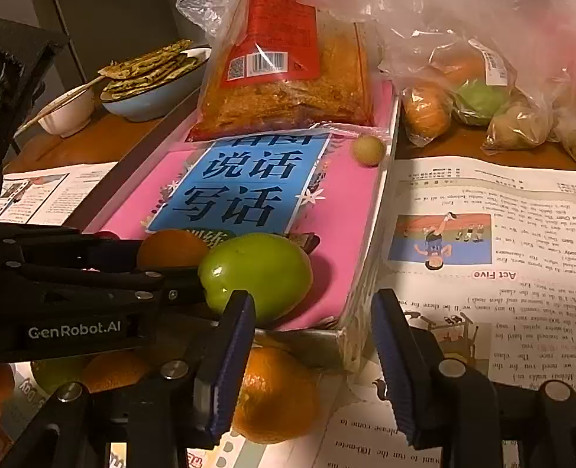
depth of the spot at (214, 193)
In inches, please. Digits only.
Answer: 10.7
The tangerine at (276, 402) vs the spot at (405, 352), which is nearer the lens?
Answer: spot at (405, 352)
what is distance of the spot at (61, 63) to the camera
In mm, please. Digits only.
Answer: 782
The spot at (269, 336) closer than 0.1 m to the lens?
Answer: No.
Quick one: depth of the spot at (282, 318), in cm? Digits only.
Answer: 17.6
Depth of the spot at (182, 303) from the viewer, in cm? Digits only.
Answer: 16.1
